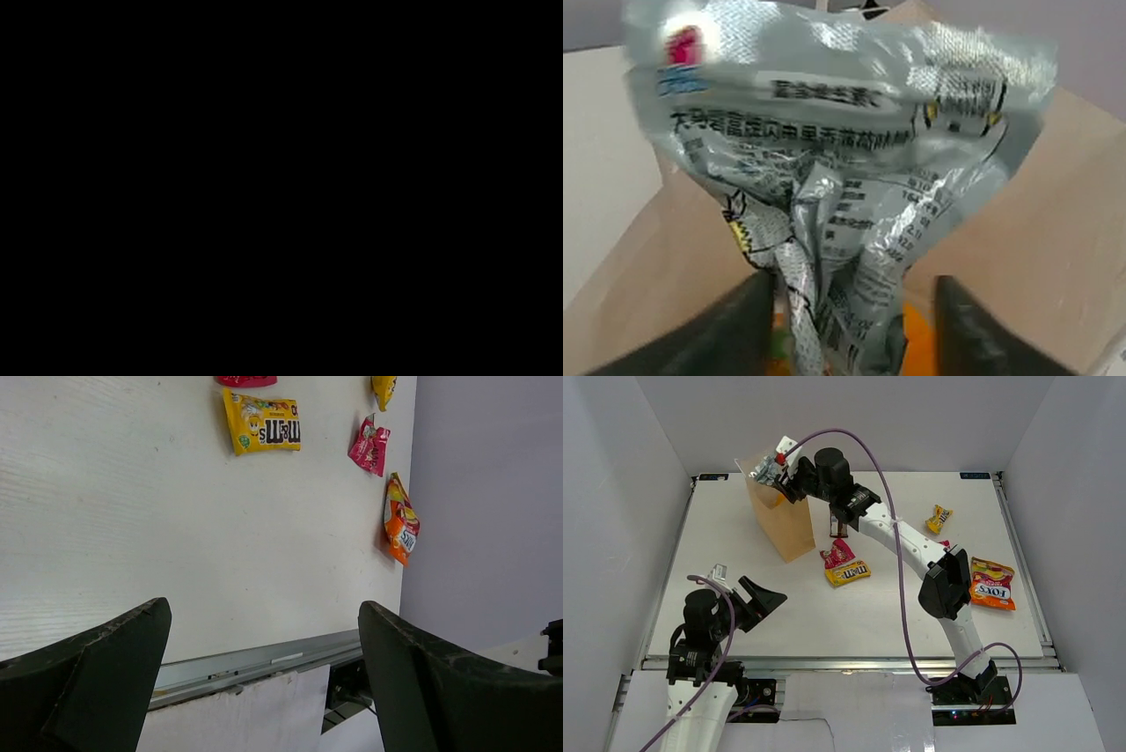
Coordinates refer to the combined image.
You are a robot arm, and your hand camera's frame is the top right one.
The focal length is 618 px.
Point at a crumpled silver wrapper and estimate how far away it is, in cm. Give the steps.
Pixel: (830, 134)
Endpoints: (623, 21), (950, 230)
Apparent span = √((950 - 623)² + (230 - 21)²) = 388 px
True span ≈ 7.6 cm
Distance = focal length × true span / apparent span = 618 × 7.6 / 388 = 12.1 cm
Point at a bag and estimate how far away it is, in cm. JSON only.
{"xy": [1066, 229], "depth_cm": 29.0}
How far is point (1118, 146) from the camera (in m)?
0.27
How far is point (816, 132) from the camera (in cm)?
12.3
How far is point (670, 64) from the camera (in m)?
0.11
